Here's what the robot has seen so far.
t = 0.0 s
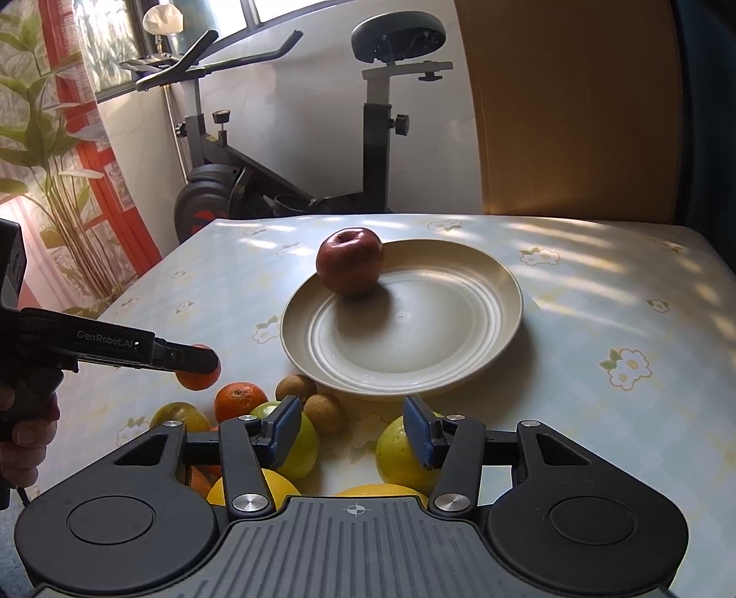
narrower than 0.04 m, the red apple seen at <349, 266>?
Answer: no
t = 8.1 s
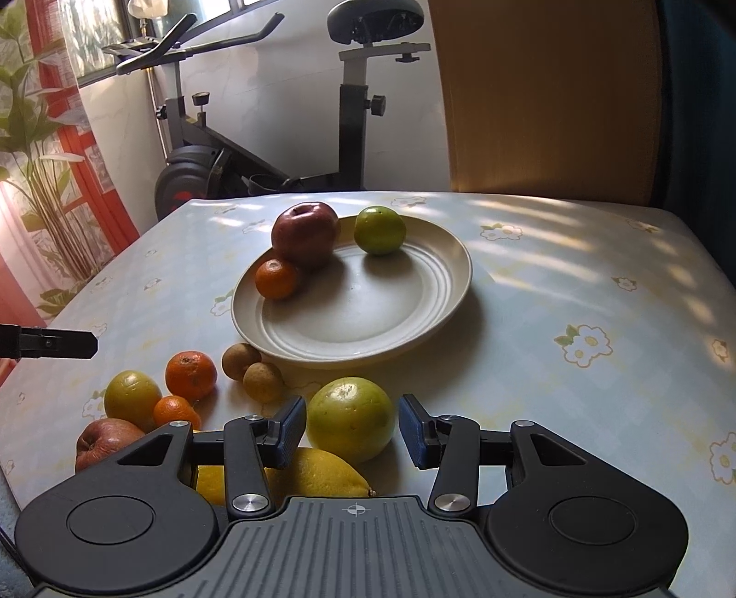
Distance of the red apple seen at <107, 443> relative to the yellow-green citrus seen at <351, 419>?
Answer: 0.142 m
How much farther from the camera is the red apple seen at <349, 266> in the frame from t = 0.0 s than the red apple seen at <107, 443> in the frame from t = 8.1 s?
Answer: 0.139 m
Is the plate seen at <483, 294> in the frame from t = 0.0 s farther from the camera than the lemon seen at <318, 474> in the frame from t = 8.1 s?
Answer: yes
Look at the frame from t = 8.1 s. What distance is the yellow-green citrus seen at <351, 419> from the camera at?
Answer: 0.162 m
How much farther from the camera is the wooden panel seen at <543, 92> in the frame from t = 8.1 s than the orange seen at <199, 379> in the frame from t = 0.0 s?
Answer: 0.078 m
